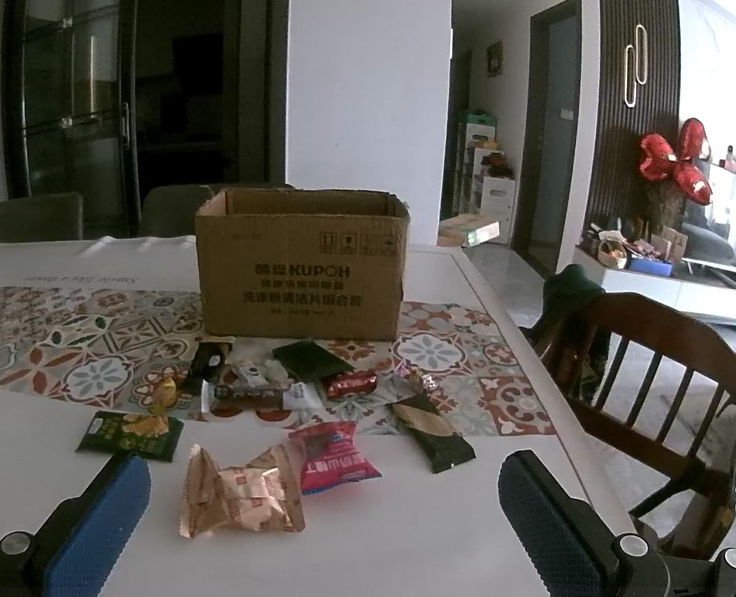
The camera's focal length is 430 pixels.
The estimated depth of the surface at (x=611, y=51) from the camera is 197.9 cm.
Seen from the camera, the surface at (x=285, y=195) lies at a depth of 56.7 cm.
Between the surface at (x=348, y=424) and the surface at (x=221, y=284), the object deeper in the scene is the surface at (x=221, y=284).
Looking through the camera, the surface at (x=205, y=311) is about 47.7 cm away.
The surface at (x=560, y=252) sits 278.7 cm from the camera.
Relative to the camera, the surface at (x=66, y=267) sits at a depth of 69.7 cm.
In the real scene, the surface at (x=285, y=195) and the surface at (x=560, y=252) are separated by 266.4 cm, point to point.
